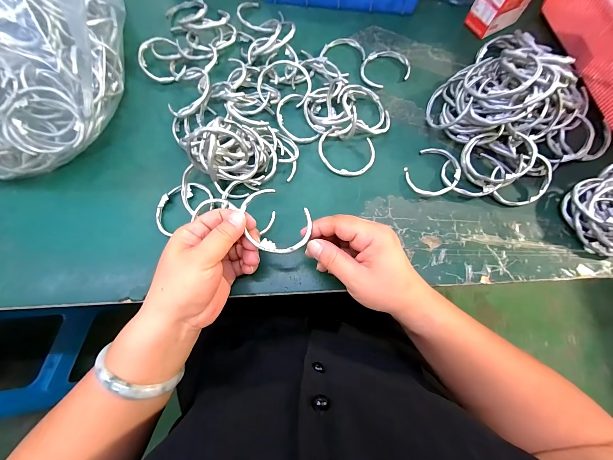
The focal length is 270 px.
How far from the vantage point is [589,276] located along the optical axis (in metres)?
0.292

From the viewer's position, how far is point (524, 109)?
0.273 meters

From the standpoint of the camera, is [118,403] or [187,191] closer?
[118,403]

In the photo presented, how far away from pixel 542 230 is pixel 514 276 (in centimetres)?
6.7

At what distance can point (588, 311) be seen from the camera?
101.3 cm

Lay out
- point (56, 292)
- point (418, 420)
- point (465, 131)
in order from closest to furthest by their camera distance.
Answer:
1. point (418, 420)
2. point (56, 292)
3. point (465, 131)

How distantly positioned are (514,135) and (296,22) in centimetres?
33.1

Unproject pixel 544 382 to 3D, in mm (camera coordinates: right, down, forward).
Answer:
(204, 130, 230)

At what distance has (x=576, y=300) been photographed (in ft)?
3.326

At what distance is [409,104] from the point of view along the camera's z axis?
0.351 m

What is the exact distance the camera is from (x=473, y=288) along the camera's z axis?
39.74 inches

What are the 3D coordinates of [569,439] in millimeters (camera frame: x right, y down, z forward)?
(209, 166, 213)

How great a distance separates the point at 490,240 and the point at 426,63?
253mm

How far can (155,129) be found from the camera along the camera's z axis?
0.334 m

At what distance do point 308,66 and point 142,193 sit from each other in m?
0.262

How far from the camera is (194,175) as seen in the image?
1.043 feet

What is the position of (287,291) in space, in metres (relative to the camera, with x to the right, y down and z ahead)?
(-0.020, 0.065, 0.284)

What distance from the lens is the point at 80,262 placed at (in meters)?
0.287

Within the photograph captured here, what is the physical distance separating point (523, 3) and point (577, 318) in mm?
1149

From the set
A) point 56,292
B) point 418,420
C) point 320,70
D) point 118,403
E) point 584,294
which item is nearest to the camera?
point 418,420

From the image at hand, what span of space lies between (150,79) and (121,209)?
0.182 meters

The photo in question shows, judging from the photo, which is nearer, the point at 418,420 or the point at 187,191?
the point at 418,420
